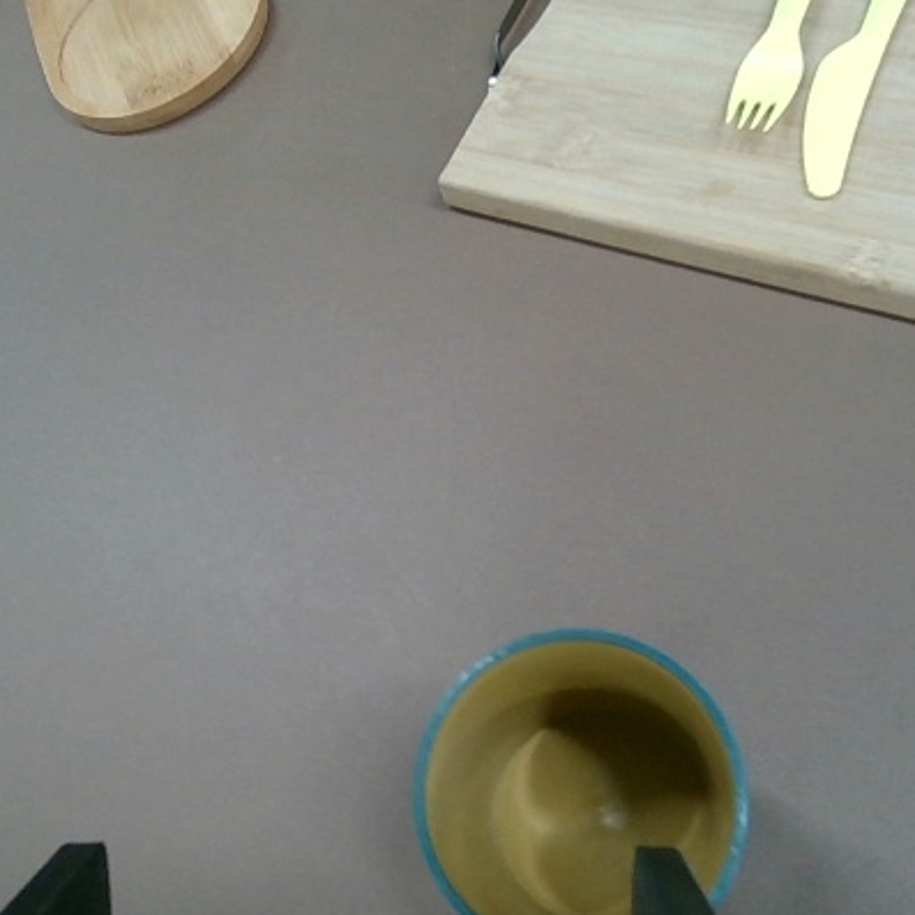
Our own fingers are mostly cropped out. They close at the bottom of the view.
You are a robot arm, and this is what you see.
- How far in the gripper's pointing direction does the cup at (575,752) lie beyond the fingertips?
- 15.0 cm.
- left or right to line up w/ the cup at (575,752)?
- Right.
